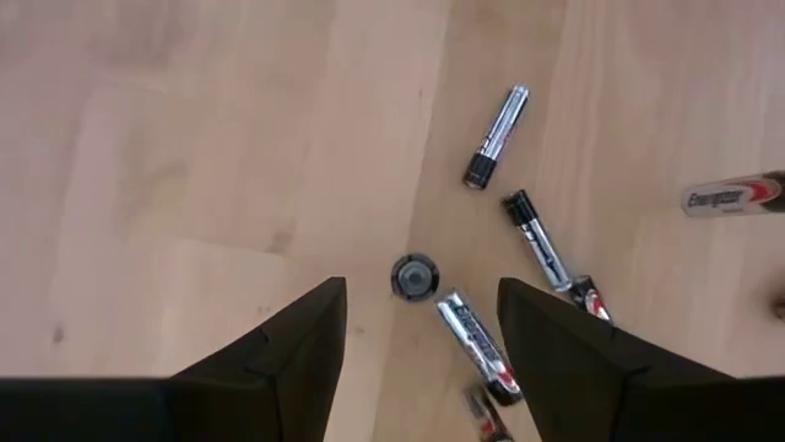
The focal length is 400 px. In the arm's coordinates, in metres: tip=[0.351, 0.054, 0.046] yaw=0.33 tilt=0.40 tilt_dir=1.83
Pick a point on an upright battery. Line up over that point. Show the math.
Upright battery: at (416, 276)
Spot straight below the gripper: (420, 280)
Error right in the image ≈ -0.002 m
Error up in the image ≈ 0.002 m
Image right, in the arm's axes = (cos(yaw), sin(yaw)) = (cos(0.33), sin(0.33)) = (0.946, 0.324)
Image up, in the arm's axes = (-sin(yaw), cos(yaw)) = (-0.324, 0.946)
Move = error right × image right + error up × image up = -0.002 × (0.946, 0.324) + 0.002 × (-0.324, 0.946) = (-0.003, 0.001) m
Goal = tip + move = (0.351, 0.054) + (-0.003, 0.001) = (0.348, 0.055) m
Length of the move = √((-0.003)² + 0.001²) = 0.003 m
Lined up before moving (within 0.02 m)? 0.003 < 0.02, so yes
